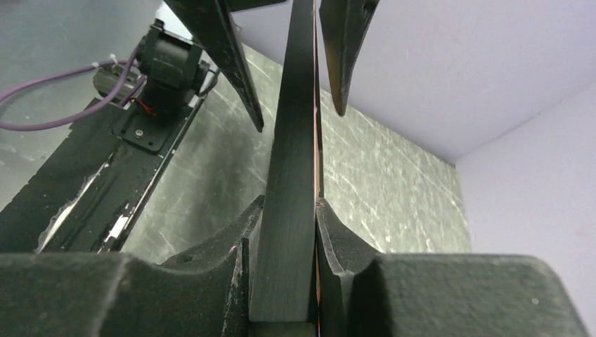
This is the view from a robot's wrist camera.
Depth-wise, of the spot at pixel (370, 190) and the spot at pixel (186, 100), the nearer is the spot at pixel (186, 100).
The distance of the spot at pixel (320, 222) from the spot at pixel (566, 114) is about 84.0cm.
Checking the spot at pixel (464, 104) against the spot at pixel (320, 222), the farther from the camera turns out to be the spot at pixel (464, 104).
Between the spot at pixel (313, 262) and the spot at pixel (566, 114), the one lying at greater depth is the spot at pixel (566, 114).
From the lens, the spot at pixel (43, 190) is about 36.2cm away.
